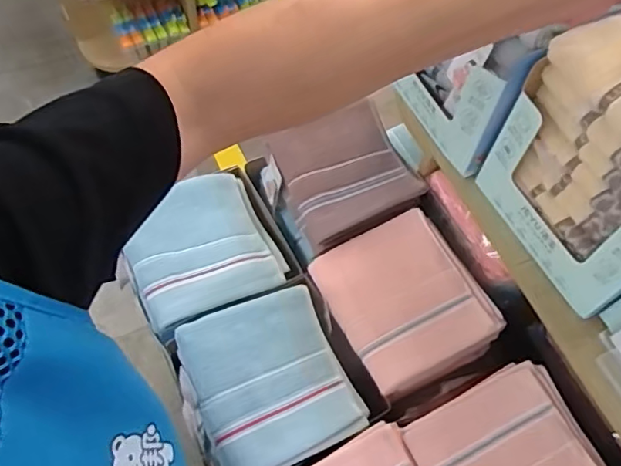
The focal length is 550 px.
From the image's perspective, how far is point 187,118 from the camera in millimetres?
323

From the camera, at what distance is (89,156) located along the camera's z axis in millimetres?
283

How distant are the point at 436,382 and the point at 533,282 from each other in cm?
19.7

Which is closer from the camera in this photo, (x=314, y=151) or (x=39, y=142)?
(x=39, y=142)

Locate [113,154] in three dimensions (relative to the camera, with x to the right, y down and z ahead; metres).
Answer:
(-0.105, -0.042, 0.293)

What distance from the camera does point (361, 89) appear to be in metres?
0.360

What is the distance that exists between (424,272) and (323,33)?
41.5 centimetres

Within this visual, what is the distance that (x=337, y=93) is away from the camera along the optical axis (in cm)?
35.4

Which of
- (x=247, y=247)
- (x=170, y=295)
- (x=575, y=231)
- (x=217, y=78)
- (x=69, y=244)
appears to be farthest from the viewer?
(x=247, y=247)

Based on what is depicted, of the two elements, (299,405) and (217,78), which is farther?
(299,405)

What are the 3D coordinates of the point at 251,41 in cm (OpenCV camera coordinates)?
(-3.5, -11.3, 32.3)

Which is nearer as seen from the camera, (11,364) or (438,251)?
(11,364)

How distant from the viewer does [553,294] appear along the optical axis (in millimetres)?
606

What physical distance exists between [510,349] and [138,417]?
1.772ft

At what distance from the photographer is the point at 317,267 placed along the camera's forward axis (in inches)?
27.61

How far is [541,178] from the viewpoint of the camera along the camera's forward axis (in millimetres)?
581

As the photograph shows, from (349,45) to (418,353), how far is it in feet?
1.290

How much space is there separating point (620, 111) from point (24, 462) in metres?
0.507

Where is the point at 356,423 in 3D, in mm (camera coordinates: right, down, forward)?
(50, 210, 607)

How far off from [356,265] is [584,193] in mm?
276

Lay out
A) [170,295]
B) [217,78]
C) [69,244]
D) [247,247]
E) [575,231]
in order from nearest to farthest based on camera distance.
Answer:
[69,244] → [217,78] → [575,231] → [170,295] → [247,247]

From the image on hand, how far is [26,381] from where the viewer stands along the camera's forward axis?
0.877ft

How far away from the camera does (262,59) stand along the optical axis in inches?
12.86
